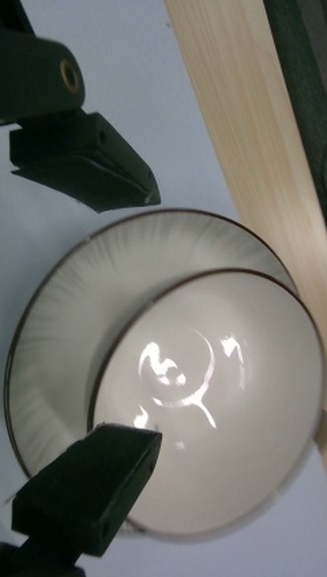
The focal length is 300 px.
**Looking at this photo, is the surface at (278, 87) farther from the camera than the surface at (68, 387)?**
yes

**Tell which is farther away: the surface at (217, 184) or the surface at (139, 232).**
the surface at (217, 184)

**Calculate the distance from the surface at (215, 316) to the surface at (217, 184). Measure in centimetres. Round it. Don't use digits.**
nine centimetres

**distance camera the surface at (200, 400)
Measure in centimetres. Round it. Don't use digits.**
eighteen centimetres

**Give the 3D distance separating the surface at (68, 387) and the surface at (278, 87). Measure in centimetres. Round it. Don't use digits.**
twenty-eight centimetres

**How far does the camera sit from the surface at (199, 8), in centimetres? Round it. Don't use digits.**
twenty-one centimetres

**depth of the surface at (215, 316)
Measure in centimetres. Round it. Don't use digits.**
nineteen centimetres

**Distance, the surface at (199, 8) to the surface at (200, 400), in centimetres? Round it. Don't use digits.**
twenty-seven centimetres

